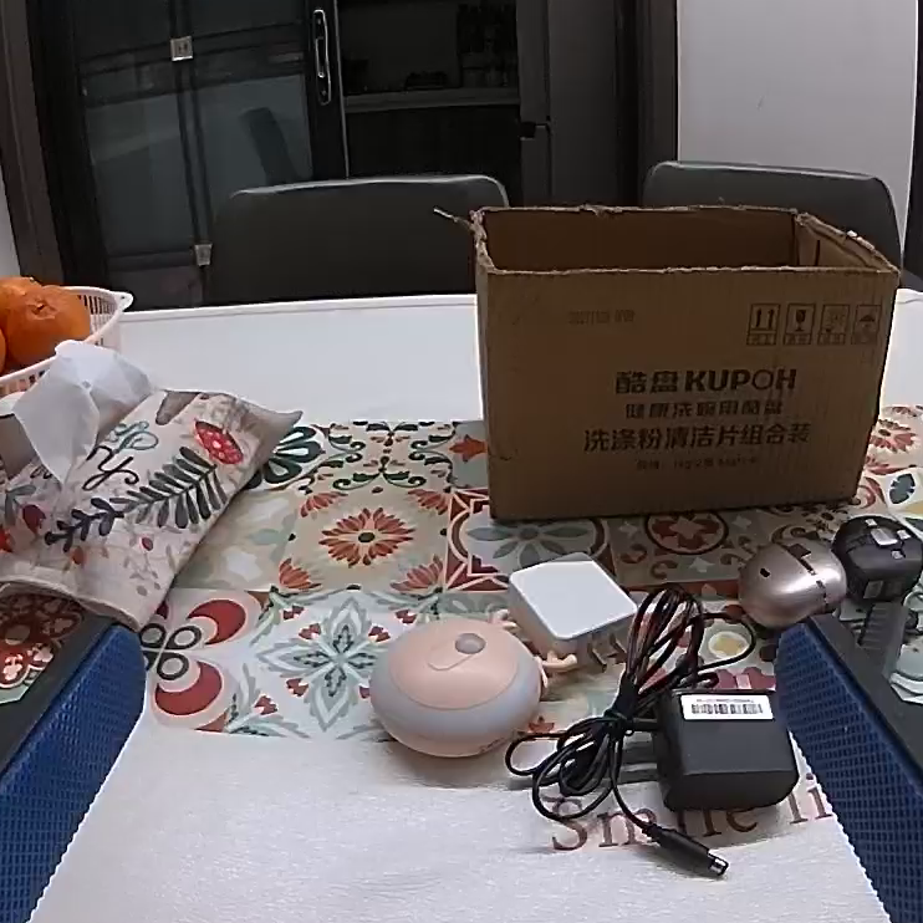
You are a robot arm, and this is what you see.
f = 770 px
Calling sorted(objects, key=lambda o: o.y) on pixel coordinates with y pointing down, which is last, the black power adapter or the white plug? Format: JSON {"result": "the black power adapter"}
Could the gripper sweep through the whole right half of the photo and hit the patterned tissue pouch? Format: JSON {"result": "no"}
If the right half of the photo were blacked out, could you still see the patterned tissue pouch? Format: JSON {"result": "yes"}
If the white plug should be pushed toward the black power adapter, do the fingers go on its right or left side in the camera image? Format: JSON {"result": "left"}
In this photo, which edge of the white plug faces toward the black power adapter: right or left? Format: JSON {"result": "right"}
